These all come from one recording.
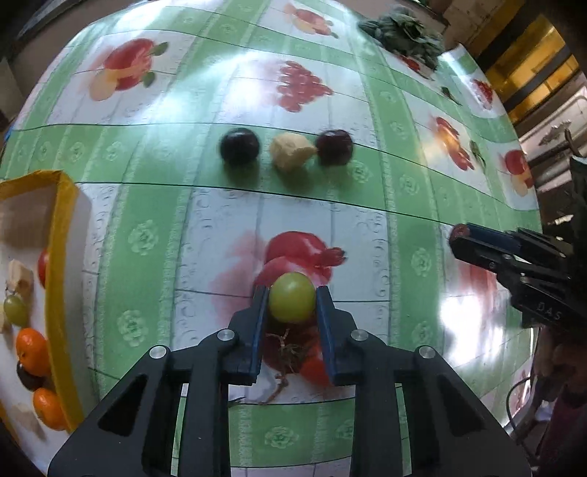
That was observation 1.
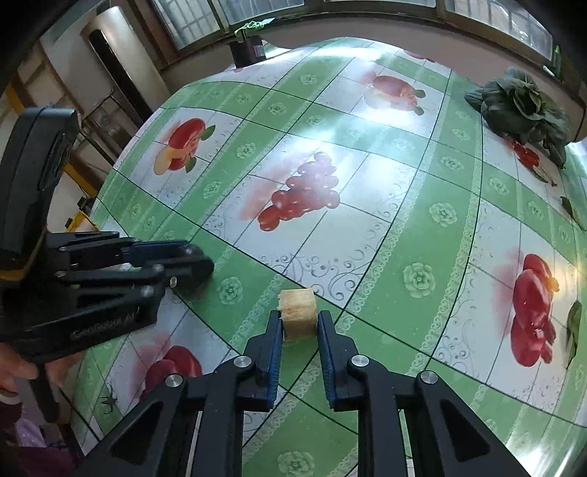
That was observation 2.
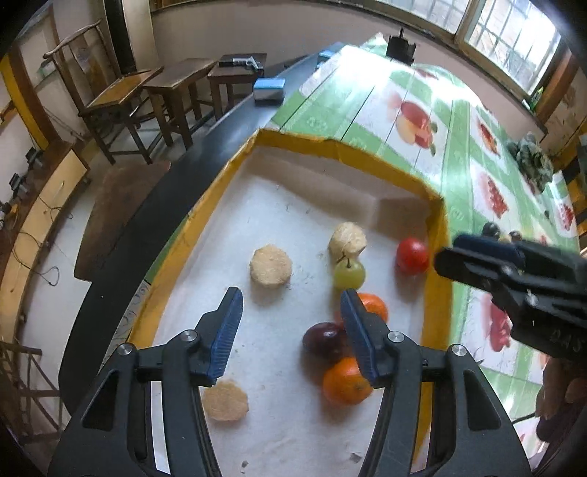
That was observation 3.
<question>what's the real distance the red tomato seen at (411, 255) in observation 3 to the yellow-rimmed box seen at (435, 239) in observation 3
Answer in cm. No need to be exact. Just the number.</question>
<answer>3</answer>
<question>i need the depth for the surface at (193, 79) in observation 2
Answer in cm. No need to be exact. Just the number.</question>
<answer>114</answer>
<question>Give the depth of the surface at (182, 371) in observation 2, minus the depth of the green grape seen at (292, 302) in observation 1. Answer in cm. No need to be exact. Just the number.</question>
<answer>3</answer>
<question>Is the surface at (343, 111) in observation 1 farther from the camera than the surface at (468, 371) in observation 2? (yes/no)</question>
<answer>yes</answer>
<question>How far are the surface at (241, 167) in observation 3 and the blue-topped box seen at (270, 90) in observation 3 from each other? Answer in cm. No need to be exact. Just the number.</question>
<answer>14</answer>
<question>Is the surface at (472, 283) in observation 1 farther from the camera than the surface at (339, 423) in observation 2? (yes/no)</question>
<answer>yes</answer>
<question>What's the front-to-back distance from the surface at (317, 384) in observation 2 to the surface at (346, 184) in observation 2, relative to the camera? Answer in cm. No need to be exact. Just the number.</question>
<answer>6</answer>
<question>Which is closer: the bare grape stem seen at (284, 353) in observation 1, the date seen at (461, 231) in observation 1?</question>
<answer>bare grape stem</answer>
